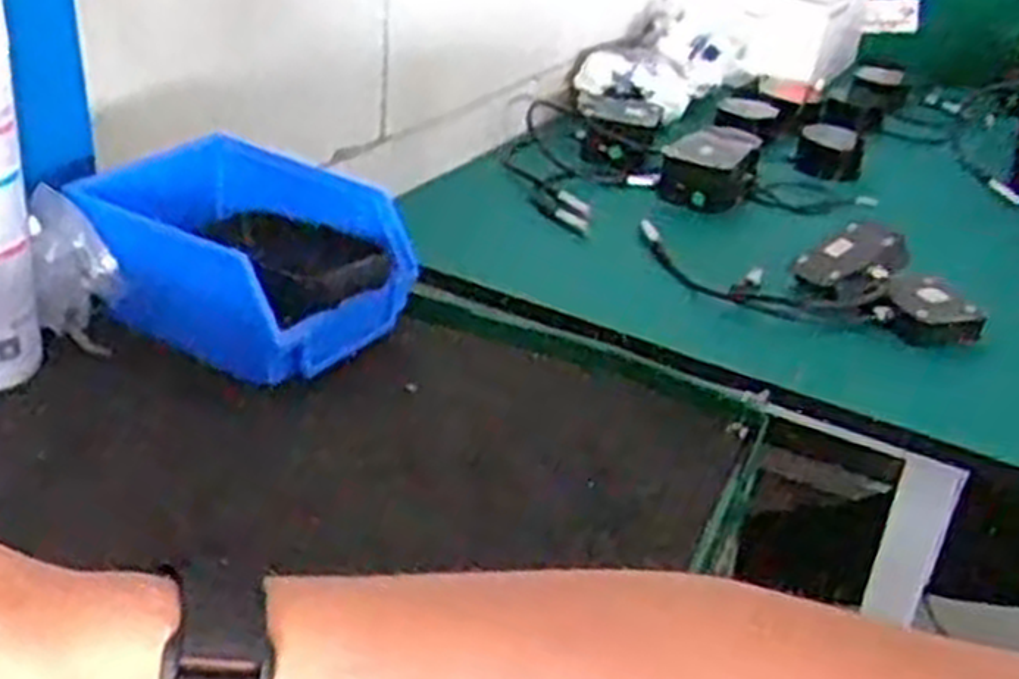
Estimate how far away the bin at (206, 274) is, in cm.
58.6
